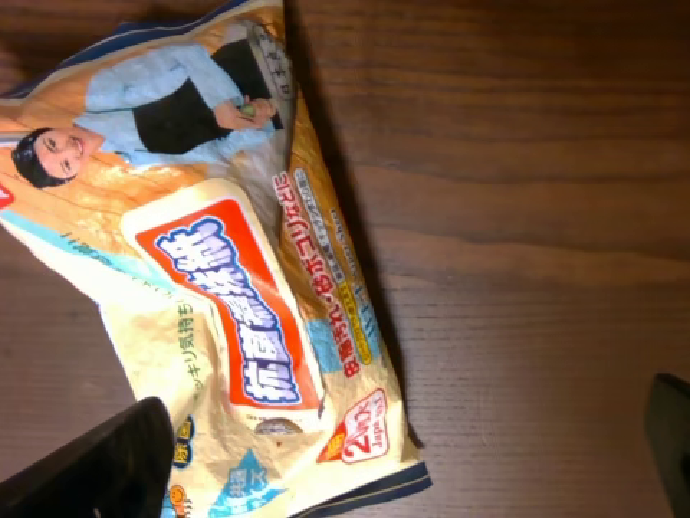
**Is it a move to the right to line the TCP up with the package at 143,163? Reply YES or NO.**
NO

**To point directly at the package at 143,163, which way does the arm need to shift in the wrist camera view, upward or downward?**
up

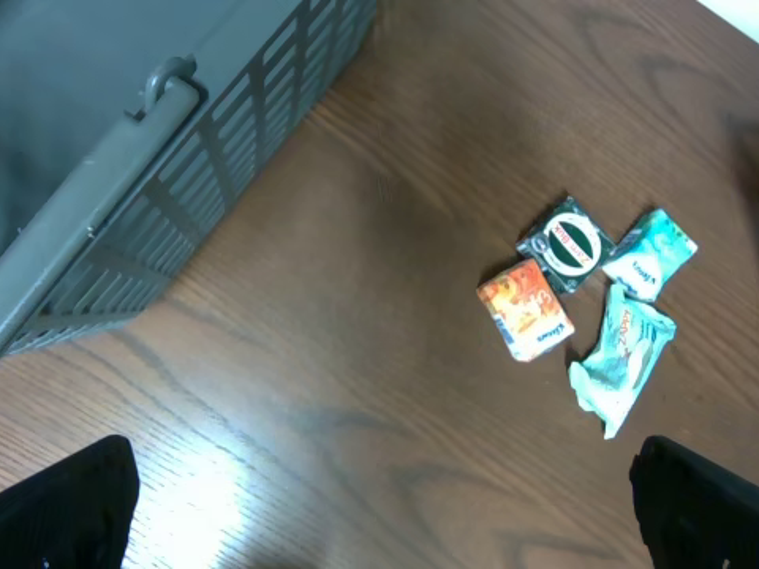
**Is it a move to the right to line the TCP up with the snack bag at 655,250? Reply YES or NO.**
YES

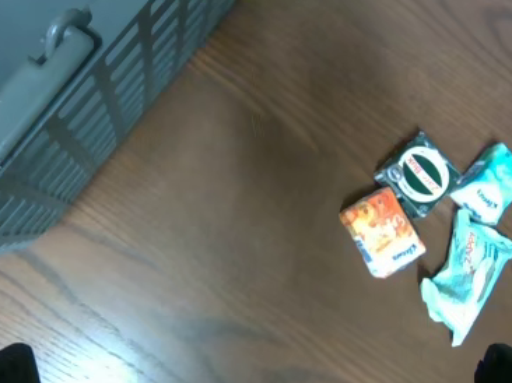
**Is it a move to the right to line the TCP up with the package at 377,222? Reply YES or NO.**
YES

